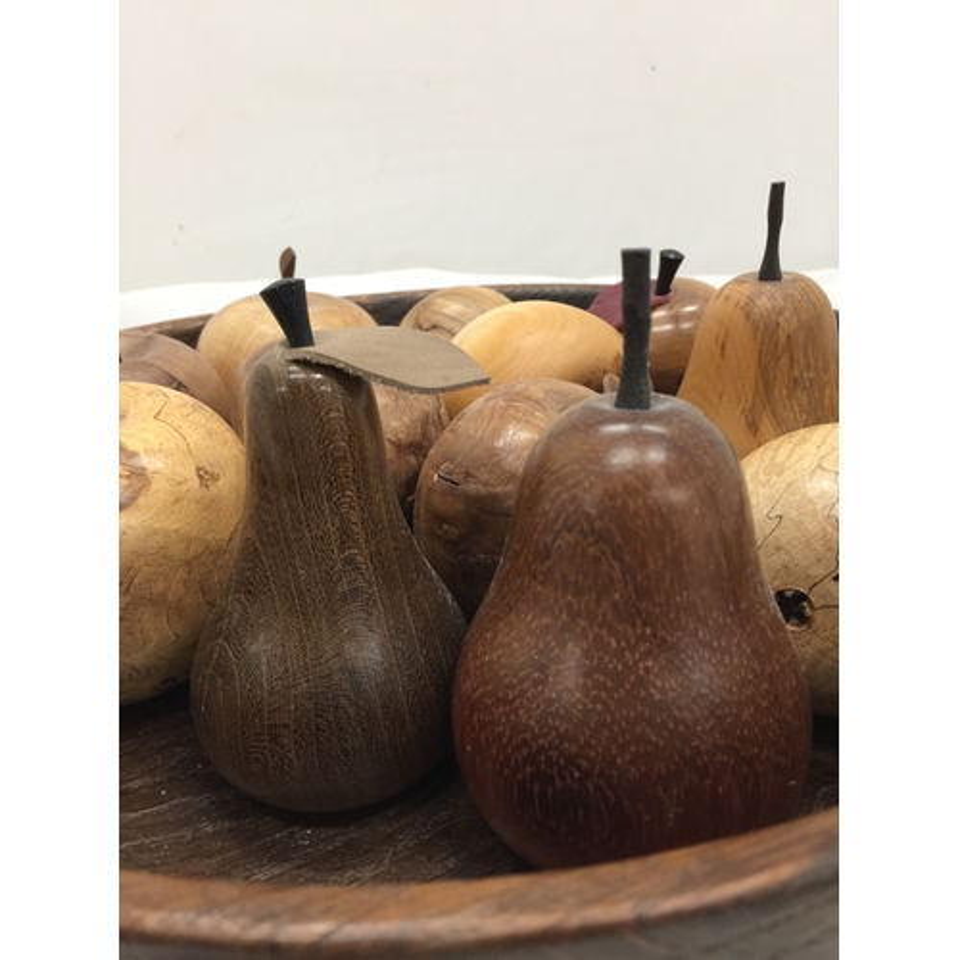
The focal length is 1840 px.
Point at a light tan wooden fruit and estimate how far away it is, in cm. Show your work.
Location: (169, 530)
Edges: (158, 692), (181, 392)
Apparent size = sqrt((181 - 158)^2 + (692 - 392)^2) = 301 px
Real size: about 7.4 cm
Depth = focal length * real size / apparent size = 1840 * 7.4 / 301 = 45.2 cm
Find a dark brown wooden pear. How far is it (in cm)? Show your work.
Location: (632, 642)
Edges: (621, 855), (644, 250)
Apparent size = sqrt((644 - 621)^2 + (855 - 250)^2) = 605 px
Real size: about 11.9 cm
Depth = focal length * real size / apparent size = 1840 * 11.9 / 605 = 36.2 cm
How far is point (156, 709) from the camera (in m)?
0.471
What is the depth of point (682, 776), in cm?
35.7
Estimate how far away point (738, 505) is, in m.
0.368
